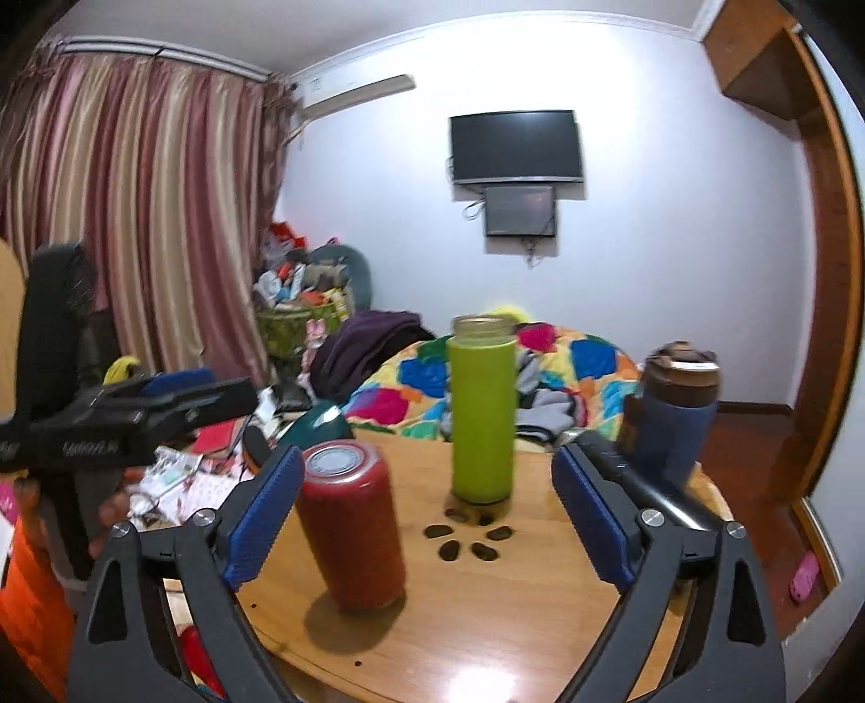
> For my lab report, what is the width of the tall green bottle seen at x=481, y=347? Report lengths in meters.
0.058 metres
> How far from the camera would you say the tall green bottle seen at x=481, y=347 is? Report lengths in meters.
0.272 metres
